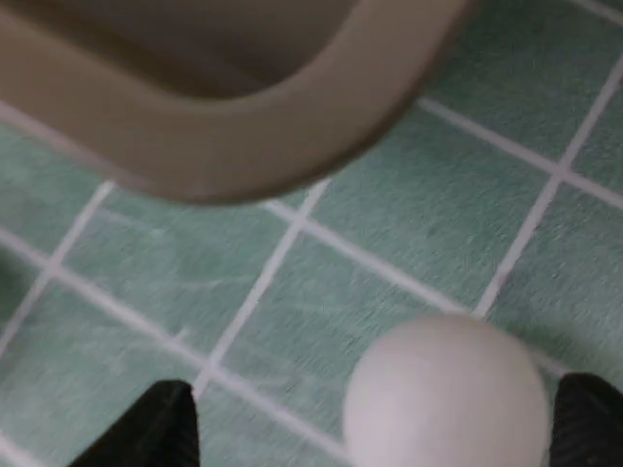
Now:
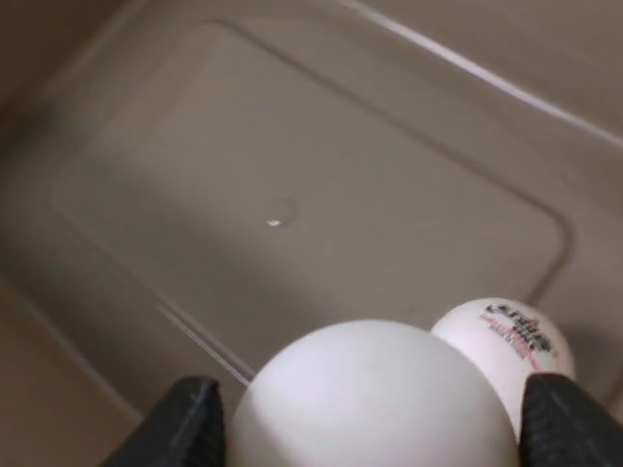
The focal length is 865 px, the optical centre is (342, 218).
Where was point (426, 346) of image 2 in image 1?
moved
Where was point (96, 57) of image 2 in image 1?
out of view
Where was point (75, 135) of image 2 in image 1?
out of view
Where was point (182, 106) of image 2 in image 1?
out of view
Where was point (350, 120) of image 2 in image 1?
out of view
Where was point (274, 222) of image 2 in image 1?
out of view
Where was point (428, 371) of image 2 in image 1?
moved
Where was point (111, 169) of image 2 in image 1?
out of view
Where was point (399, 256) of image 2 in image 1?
out of view
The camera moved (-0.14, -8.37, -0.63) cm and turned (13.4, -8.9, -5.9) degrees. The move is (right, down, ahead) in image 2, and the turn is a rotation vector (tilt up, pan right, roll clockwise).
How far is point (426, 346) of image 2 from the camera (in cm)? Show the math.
In image 1: it moved, so can't triangulate
Depth by eye ≈ 11.1 cm
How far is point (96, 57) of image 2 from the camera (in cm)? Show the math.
In image 1: out of view, so can't triangulate
Depth by eye ≈ 35.4 cm
